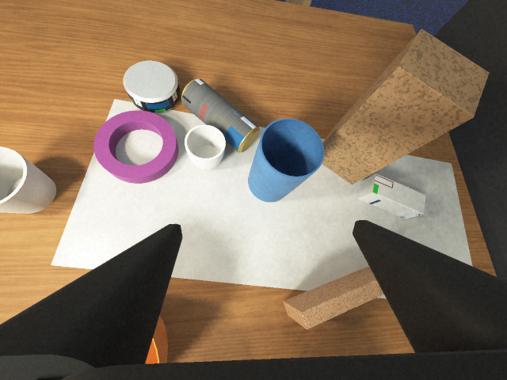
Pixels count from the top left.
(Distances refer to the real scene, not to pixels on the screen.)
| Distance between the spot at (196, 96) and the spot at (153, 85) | 7.6 centimeters |
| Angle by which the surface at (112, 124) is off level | 1° |
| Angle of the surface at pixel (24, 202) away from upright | 8° |
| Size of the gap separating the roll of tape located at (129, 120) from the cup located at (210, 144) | 2.0 centimeters |
